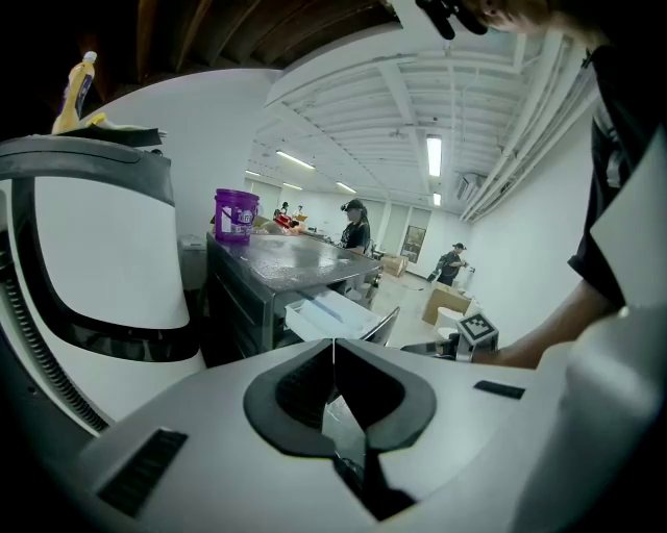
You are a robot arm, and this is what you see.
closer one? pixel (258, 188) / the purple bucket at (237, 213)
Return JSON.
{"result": "purple bucket at (237, 213)"}
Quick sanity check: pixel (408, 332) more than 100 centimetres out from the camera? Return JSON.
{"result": true}
